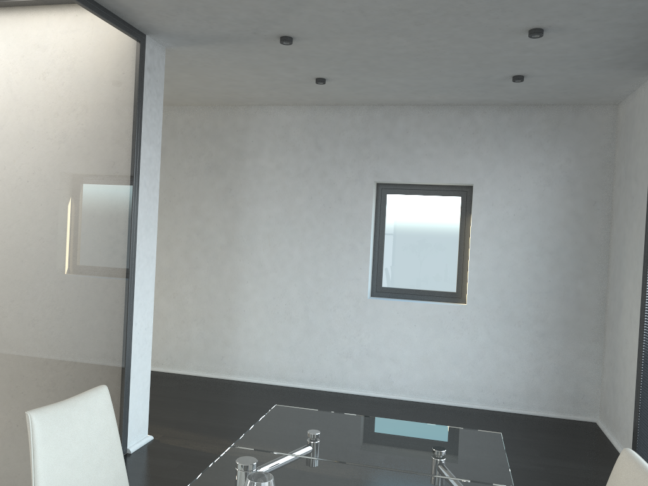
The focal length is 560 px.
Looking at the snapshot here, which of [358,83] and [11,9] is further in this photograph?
[358,83]

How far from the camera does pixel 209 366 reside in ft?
18.4

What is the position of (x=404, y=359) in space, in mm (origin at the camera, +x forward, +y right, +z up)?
(5171, 738, -1070)

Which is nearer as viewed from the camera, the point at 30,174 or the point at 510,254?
the point at 30,174

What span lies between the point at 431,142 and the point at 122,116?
9.14 ft

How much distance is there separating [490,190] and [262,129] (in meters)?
2.23

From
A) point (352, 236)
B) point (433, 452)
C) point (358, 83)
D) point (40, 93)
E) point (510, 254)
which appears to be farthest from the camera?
point (352, 236)

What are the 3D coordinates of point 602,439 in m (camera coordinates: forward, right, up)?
(4.36, 2.17, -1.53)

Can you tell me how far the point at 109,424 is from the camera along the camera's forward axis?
1770 mm

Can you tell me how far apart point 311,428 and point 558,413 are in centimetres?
350

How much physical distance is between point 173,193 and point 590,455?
14.2 feet

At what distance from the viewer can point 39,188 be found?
9.05ft

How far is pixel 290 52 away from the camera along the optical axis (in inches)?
149

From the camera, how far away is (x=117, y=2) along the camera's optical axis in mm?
3086

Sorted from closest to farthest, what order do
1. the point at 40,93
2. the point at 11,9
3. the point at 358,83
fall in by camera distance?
the point at 11,9 → the point at 40,93 → the point at 358,83

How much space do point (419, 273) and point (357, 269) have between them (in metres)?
0.61

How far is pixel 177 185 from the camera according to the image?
5.68 metres

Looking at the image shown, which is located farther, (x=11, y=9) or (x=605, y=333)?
(x=605, y=333)

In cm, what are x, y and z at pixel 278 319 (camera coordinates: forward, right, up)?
(544, -44, -75)

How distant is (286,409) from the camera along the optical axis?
7.80 ft

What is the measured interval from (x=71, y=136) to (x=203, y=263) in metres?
2.77

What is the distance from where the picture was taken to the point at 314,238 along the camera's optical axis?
211 inches

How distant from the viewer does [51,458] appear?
1.54 m
